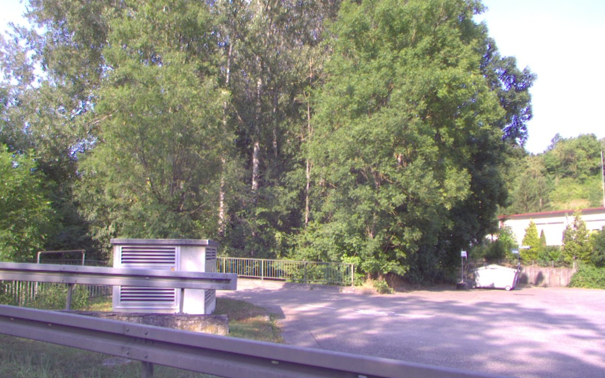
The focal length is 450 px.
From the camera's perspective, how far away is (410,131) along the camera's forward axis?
62.6 feet

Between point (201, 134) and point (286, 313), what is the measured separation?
5630 mm

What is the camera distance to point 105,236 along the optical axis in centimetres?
2645

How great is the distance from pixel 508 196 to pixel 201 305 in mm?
22137

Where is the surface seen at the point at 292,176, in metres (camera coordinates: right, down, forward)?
(-0.71, -0.82, 31.19)

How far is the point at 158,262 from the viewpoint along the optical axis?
9674 millimetres

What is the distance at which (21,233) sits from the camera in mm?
14334

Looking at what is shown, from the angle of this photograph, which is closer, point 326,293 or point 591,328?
point 591,328

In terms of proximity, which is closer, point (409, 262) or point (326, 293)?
point (326, 293)

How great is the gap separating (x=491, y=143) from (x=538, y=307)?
415 inches

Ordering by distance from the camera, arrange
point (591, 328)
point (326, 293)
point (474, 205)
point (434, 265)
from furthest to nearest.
point (474, 205) → point (434, 265) → point (326, 293) → point (591, 328)

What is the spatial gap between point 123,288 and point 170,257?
1.21 meters

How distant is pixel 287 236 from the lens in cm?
3541

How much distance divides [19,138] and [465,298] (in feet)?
103

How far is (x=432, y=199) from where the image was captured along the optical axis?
1932 centimetres

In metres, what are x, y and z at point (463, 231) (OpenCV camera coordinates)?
(9.10, 2.38, 26.21)

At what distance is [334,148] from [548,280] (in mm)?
34056

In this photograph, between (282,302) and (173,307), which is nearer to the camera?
(173,307)

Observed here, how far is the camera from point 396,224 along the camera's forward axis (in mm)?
21224

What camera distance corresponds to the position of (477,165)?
28.2 metres

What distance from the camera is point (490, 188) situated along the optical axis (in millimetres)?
24749

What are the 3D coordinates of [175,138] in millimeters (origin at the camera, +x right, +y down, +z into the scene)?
(-3364, -1269, 11891)

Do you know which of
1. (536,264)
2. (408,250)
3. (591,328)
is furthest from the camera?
(536,264)
